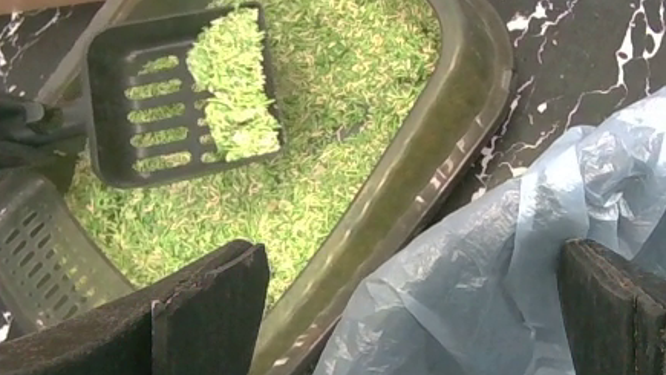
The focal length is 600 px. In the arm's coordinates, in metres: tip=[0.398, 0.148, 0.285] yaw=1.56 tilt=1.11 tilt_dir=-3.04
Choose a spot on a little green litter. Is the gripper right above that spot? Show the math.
Little green litter: pixel (354, 34)
Where the gripper would land: (392, 242)
Gap right in the image ≈ -0.089 m
Gap up in the image ≈ 0.175 m
Image right, in the arm's axes = (cos(yaw), sin(yaw)) = (cos(1.56), sin(1.56)) = (0.011, 1.000)
Image up, in the arm's axes = (-sin(yaw), cos(yaw)) = (-1.000, 0.011)
Move = gap right · image right + gap up · image up = -0.089 · (0.011, 1.000) + 0.175 · (-1.000, 0.011) = (-0.176, -0.087) m
Goal = tip + move = (0.398, 0.148) + (-0.176, -0.087) = (0.222, 0.061) m
Length of the move = √((-0.176)² + (-0.087)²) = 0.196 m
Lined up (within 0.02 m)? 0.196 ≥ 0.02, so no
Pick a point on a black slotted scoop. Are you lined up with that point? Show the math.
Black slotted scoop: pixel (150, 130)
Where the gripper would land: (392, 242)
Gap right in the image ≈ -0.193 m
Gap up in the image ≈ 0.089 m
Image right, in the arm's axes = (cos(yaw), sin(yaw)) = (cos(1.56), sin(1.56)) = (0.011, 1.000)
Image up, in the arm's axes = (-sin(yaw), cos(yaw)) = (-1.000, 0.011)
Move = gap right · image right + gap up · image up = -0.193 · (0.011, 1.000) + 0.089 · (-1.000, 0.011) = (-0.091, -0.192) m
Goal = tip + move = (0.398, 0.148) + (-0.091, -0.192) = (0.307, -0.044) m
Length of the move = √((-0.091)² + (-0.192)²) = 0.212 m
Lined up (within 0.02 m)? 0.212 ≥ 0.02, so no
